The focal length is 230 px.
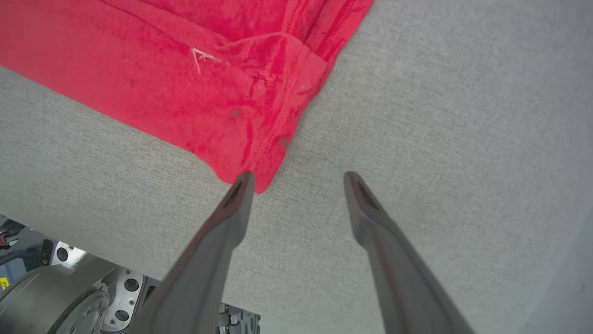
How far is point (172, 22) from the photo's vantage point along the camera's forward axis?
0.485 feet

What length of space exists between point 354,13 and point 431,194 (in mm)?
146

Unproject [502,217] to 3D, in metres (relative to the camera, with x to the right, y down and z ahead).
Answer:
(0.177, 0.046, 0.187)

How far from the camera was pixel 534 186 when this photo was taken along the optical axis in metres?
0.184

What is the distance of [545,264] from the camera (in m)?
0.200

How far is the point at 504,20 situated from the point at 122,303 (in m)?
0.675

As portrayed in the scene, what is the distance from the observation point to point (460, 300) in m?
0.200

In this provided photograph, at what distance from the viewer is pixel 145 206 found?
0.592ft

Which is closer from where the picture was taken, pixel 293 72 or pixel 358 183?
pixel 358 183

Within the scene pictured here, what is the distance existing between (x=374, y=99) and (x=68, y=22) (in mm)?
226

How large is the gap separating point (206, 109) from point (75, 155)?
11.5cm

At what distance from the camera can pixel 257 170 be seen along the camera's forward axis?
162 mm

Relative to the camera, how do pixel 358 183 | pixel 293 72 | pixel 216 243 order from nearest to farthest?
pixel 216 243 → pixel 358 183 → pixel 293 72

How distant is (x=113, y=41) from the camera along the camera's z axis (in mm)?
154

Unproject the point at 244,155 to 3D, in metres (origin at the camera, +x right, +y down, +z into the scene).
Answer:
(-0.036, -0.006, 0.161)

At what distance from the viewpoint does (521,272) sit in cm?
19.9

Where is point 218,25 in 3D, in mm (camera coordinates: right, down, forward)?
(-52, -93, 152)

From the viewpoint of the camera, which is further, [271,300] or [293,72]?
[271,300]

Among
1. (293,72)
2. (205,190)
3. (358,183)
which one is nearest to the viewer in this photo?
(358,183)

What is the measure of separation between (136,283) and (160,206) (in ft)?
1.229

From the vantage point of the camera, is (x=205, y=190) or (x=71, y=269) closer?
(x=205, y=190)

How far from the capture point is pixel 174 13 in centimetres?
14.9

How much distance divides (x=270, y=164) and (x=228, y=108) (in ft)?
0.161
